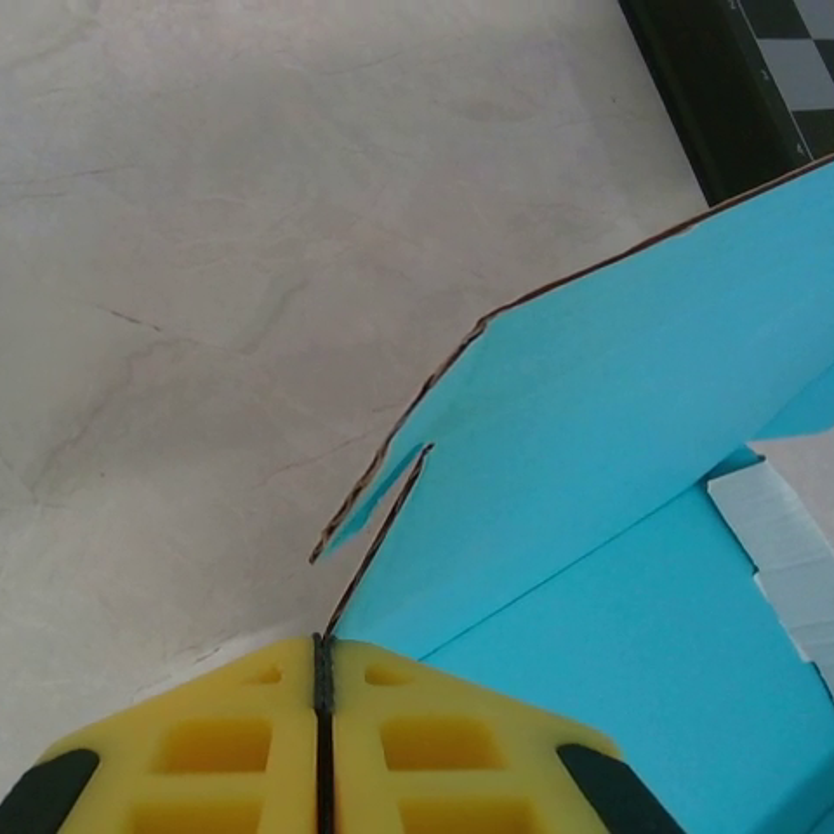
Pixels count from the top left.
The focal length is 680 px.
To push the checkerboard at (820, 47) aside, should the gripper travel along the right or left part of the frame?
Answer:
Right
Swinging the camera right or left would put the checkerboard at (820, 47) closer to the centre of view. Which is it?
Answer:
Right
